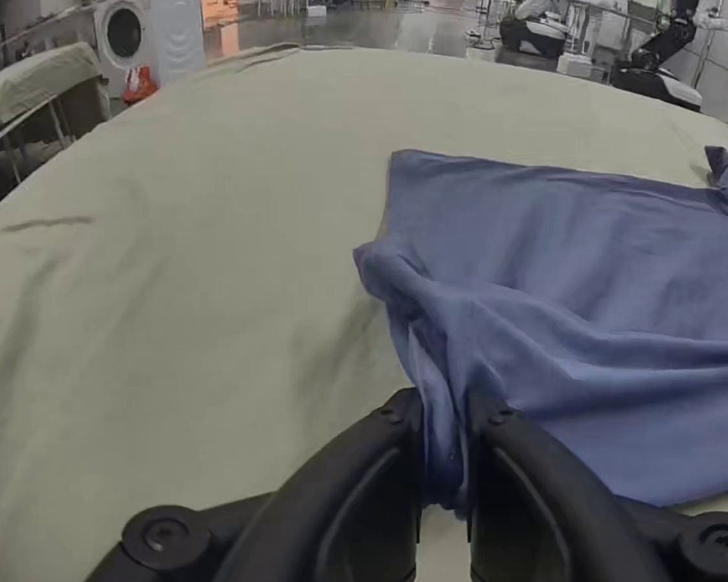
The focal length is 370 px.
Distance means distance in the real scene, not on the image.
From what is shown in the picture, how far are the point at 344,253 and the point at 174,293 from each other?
0.443 feet

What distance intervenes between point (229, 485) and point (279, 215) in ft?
0.742

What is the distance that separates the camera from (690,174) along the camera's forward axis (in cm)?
39.6

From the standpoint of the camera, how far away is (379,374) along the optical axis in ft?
0.701

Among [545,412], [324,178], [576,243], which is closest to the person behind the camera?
[545,412]

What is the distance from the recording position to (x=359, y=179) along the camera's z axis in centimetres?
36.6

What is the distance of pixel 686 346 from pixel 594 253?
122mm

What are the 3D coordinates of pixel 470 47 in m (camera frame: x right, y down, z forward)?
(1.039, -2.575, 3.202)

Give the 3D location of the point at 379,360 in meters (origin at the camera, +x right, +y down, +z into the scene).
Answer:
(0.008, 0.042, 0.220)

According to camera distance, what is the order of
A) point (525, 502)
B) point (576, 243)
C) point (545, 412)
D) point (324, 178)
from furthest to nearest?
point (324, 178) → point (576, 243) → point (545, 412) → point (525, 502)

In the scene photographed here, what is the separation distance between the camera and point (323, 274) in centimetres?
27.1

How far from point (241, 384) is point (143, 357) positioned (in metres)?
0.075

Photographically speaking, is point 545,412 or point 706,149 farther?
point 706,149

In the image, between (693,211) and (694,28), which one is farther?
(694,28)

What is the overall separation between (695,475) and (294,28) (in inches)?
213.62

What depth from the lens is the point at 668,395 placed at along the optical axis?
0.160 meters

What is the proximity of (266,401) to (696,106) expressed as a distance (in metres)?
3.079

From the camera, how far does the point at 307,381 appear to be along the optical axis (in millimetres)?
212

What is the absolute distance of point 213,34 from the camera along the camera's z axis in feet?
13.333

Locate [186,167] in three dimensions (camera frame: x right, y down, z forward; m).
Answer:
(-0.216, -0.135, 0.395)

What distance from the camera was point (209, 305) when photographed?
0.252 m

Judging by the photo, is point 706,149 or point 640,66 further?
point 640,66

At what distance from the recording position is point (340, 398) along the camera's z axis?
204 mm
